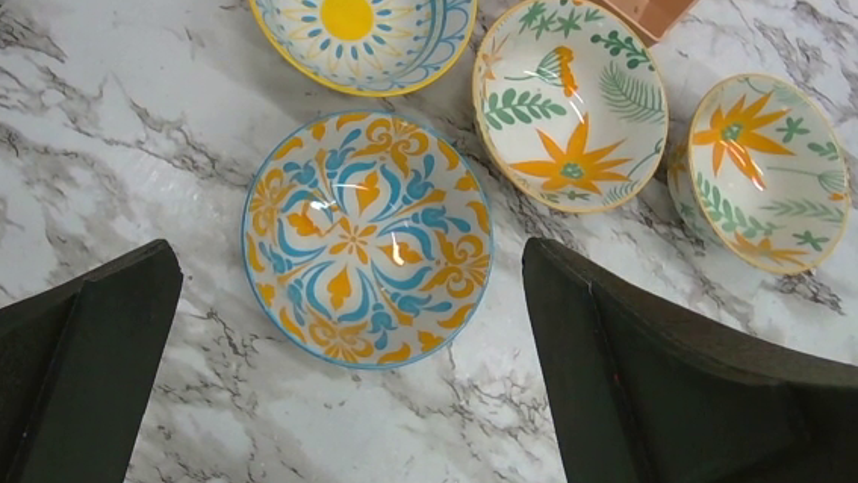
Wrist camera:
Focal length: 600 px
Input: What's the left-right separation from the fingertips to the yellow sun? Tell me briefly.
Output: Should be 0.009m left.
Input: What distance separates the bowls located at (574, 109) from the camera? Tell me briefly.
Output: Approximately 0.372m.
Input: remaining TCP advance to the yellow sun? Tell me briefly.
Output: 0.210m more.
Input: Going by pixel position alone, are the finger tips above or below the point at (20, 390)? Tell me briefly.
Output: The finger tips appear above the point at (20, 390) in the picture.
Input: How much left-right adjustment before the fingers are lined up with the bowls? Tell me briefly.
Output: Probably 0.131m right.
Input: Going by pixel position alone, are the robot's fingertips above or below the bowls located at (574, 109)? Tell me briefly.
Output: In the picture, the robot's fingertips are below the bowls located at (574, 109).
